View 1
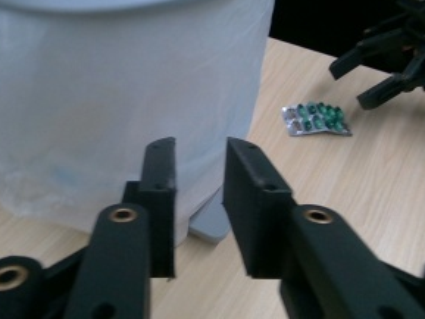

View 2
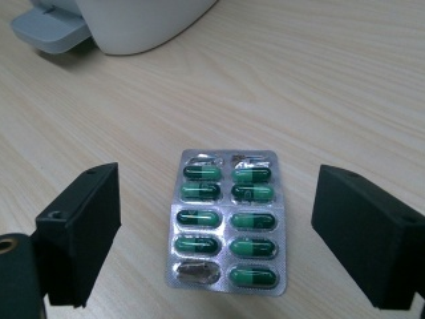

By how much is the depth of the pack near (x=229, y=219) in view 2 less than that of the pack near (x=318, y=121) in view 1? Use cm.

27.3

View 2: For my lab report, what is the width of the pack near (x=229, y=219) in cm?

5.5

